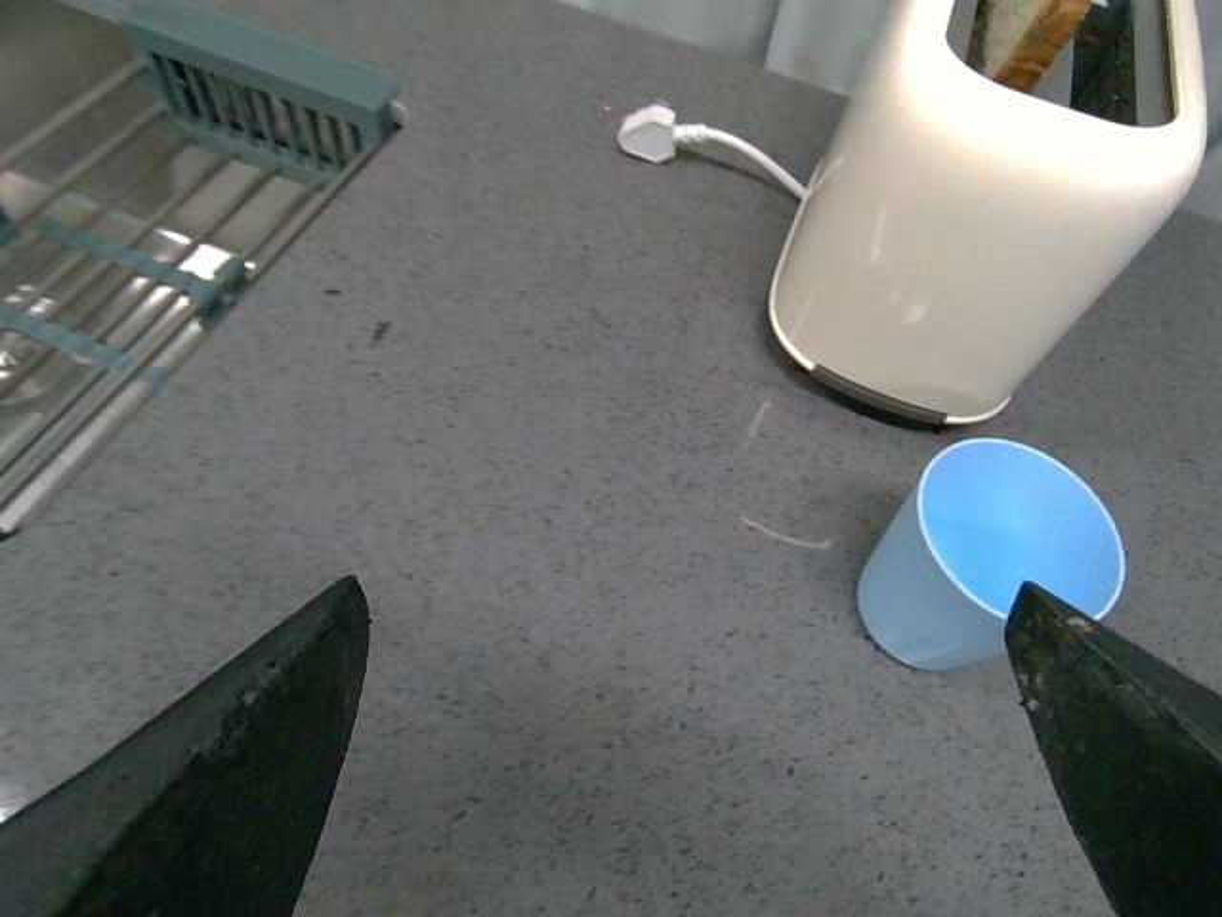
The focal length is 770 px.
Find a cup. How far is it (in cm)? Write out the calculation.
Pixel: (999, 516)
Edges: (858, 592), (1102, 504)
Size in the image = √((1102 - 858)² + (592 - 504)²) = 259 px
Physical size ≈ 9.7 cm
Depth = focal length · physical size / size in the image = 770 · 9.7 / 259 = 28.8 cm
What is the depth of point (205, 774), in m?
0.07
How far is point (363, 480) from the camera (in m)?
0.34
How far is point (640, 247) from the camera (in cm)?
44.9
